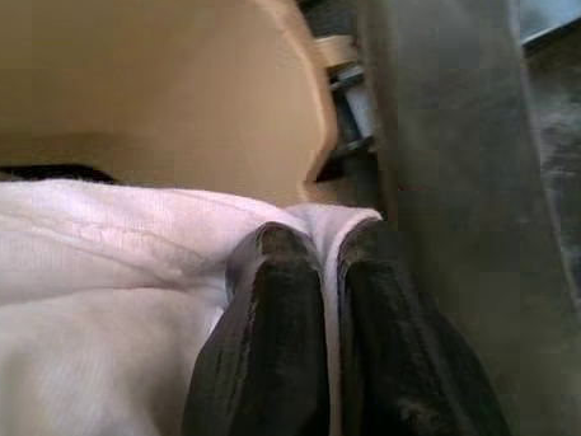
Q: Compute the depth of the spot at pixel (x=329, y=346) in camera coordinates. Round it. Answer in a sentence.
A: As far as I can tell, the spot at pixel (x=329, y=346) is 7 cm from the camera.
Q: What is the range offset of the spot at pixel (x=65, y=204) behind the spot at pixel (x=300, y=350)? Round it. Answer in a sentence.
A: Measured from the camera, the spot at pixel (x=65, y=204) sits behind the spot at pixel (x=300, y=350) by 2 cm.
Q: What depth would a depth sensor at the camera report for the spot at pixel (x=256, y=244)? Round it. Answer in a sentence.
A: From where the picture was taken, the spot at pixel (x=256, y=244) is about 8 cm away.
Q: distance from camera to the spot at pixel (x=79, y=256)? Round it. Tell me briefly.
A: The spot at pixel (x=79, y=256) sits 8 cm from the camera.
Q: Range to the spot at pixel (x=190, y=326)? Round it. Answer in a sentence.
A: The picture puts the spot at pixel (x=190, y=326) at a depth of 9 cm.
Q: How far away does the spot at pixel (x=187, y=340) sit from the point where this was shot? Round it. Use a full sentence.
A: The distance from the camera to the spot at pixel (x=187, y=340) comes out to 9 cm.
